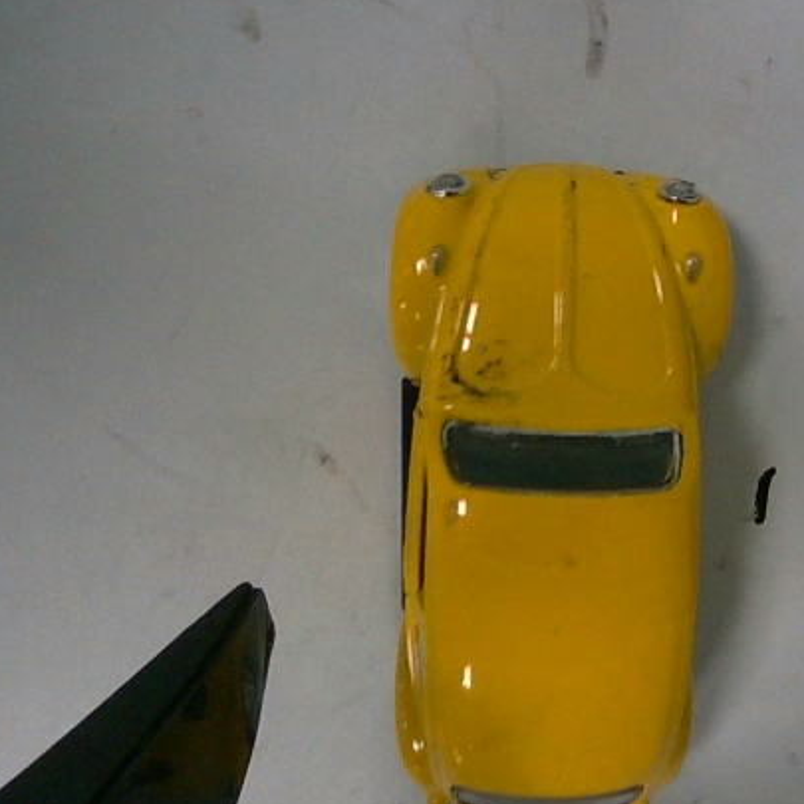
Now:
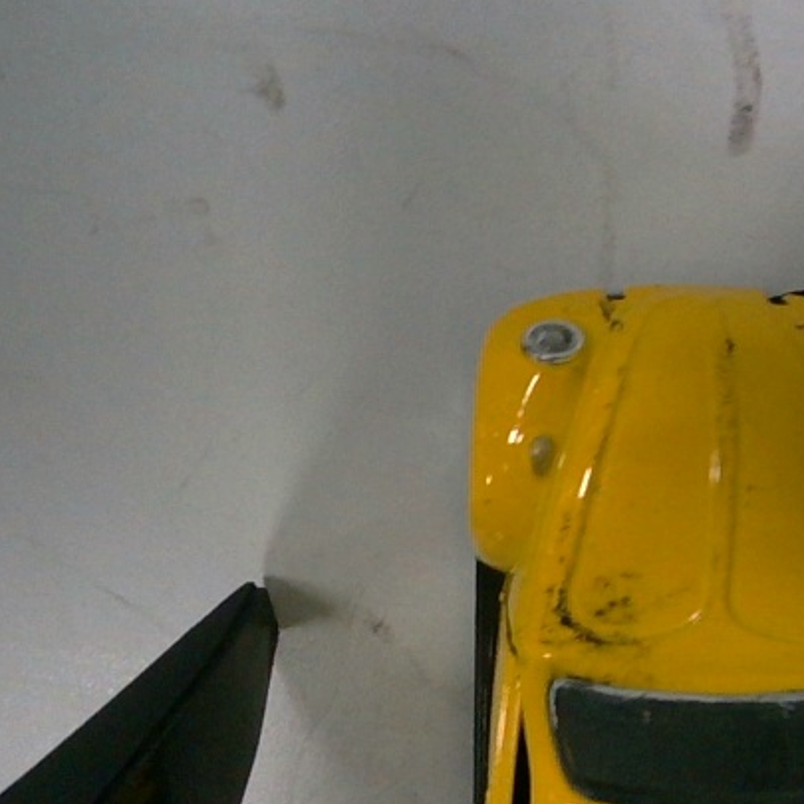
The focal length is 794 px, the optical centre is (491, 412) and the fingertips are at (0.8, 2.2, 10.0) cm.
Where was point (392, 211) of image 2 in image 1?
[339, 118]
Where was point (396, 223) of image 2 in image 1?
[342, 127]
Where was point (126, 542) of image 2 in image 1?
[124, 387]
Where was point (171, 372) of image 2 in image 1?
[169, 244]
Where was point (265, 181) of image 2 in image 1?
[244, 95]
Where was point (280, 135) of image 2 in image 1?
[257, 61]
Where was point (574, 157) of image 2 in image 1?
[473, 79]
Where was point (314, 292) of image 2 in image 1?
[280, 180]
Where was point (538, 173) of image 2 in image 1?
[447, 90]
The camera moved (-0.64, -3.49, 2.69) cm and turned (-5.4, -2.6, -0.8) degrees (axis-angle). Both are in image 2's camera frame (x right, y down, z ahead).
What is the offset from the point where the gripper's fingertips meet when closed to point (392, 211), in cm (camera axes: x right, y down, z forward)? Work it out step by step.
In image 1: (339, 118)
Lens distortion: small
Corrected for the turn = (339, 118) rotated by (5.4, 2.6, 0.8) degrees = (375, 30)
Disparity in y = 30 − 211 = -181 px
Pixels from centre = 30 − 412 = -382 px
Depth = (focal length × move down − pixels from centre × move ahead) ÷ disparity = (794 × (-3.49) − (-382) × 2.69) ÷ (-181) = (-2771.06 − (-1027.58)) ÷ (-181) = -1743.48 ÷ (-181) = 9.6 cm
Right of the camera = (x − centre x) × depth ÷ focal length = (392 − 491) × 9.6 ÷ 794 = -1.2 cm
Down from the camera = (y − centre y) × depth ÷ focal length = (211 − 412) × 9.6 ÷ 794 = -2.4 cm
From the fingertips = (right, down, depth) − fingertips = (-1.2, -2.4, 9.6) − (0.8, 2.2, 10.0) = (-2.0, -4.6, -0.4) cm
Is that point where the fingertips would close? no
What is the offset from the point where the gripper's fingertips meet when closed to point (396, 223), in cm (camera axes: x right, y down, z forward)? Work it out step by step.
In image 1: (342, 127)
Lens distortion: small
Corrected for the turn = (342, 127) rotated by (5.4, 2.6, 0.8) degrees = (379, 40)
Disparity in y = 40 − 223 = -183 px
Pixels from centre = 40 − 412 = -372 px
Depth = (focal length × move down − pixels from centre × move ahead) ÷ disparity = (794 × (-3.49) − (-372) × 2.69) ÷ (-183) = (-2771.06 − (-1000.68)) ÷ (-183) = -1770.38 ÷ (-183) = 9.7 cm
Right of the camera = (x − centre x) × depth ÷ focal length = (396 − 491) × 9.7 ÷ 794 = -1.2 cm
Down from the camera = (y − centre y) × depth ÷ focal length = (223 − 412) × 9.7 ÷ 794 = -2.3 cm
From the fingertips = (right, down, depth) − fingertips = (-1.2, -2.3, 9.7) − (0.8, 2.2, 10.0) = (-2.0, -4.5, -0.3) cm
Is that point where the fingertips would close? no
